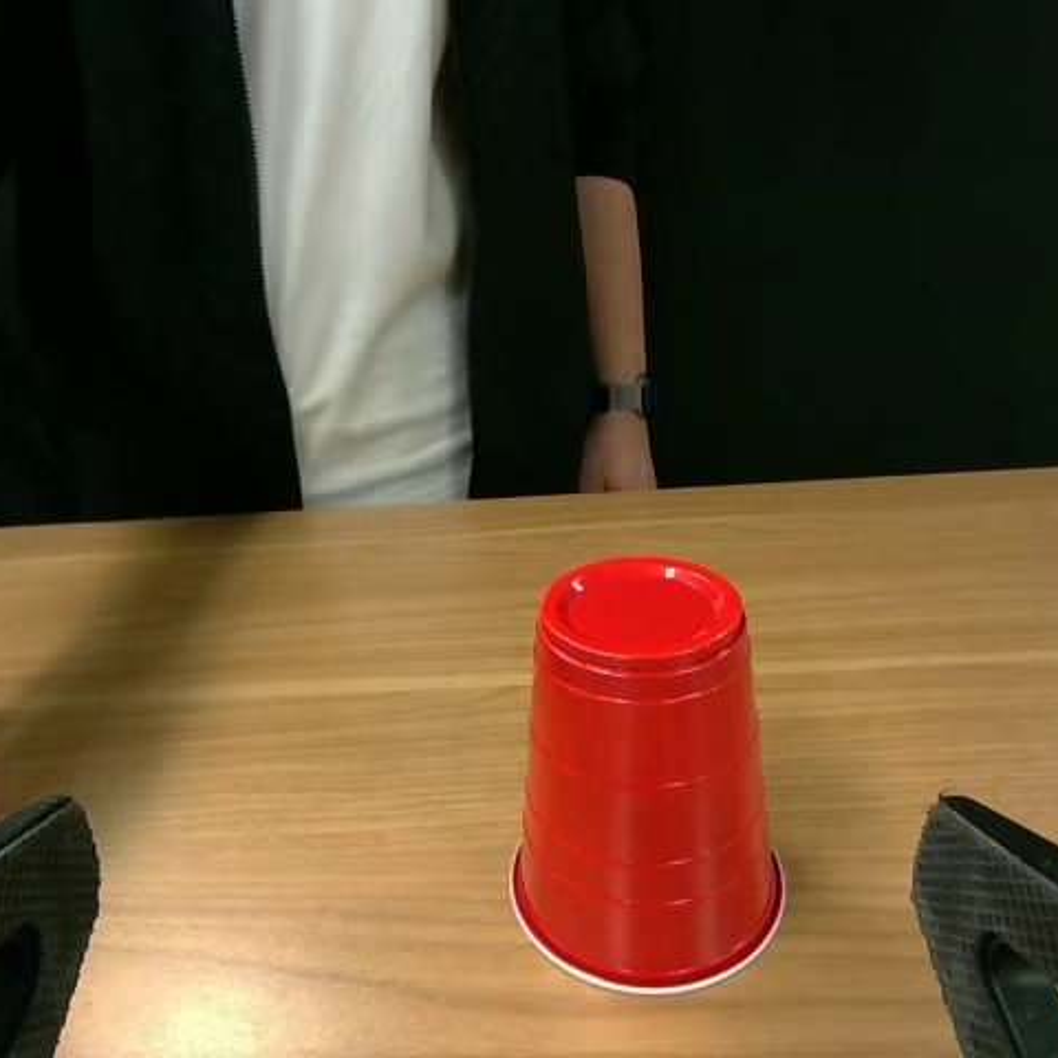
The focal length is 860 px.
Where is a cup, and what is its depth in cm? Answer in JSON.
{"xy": [644, 876], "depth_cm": 25.8}
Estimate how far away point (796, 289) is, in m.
0.789
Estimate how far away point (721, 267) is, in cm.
78.1
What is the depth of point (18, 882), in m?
0.081
